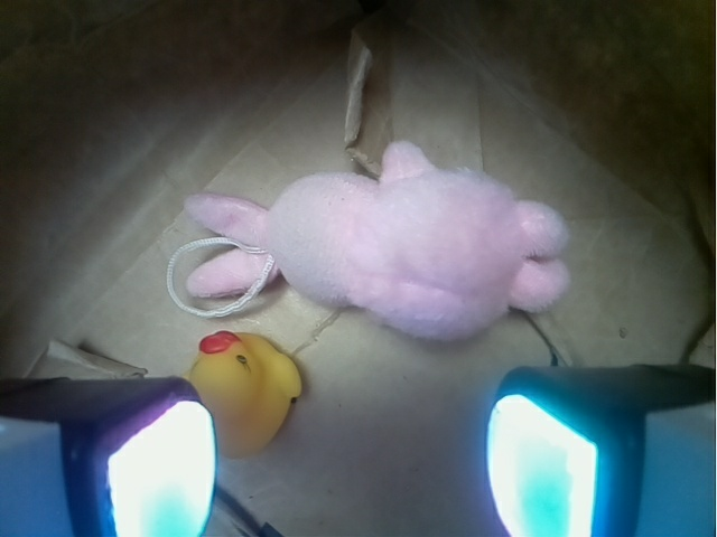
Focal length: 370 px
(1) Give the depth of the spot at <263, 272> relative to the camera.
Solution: 10.4 cm.
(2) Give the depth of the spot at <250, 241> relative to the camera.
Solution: 10.4 cm.
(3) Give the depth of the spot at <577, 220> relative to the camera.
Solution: 11.2 cm.
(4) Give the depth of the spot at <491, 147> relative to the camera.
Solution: 11.7 cm.
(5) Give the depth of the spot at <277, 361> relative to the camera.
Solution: 10.5 cm.
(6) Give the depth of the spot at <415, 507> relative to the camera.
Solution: 10.4 cm.
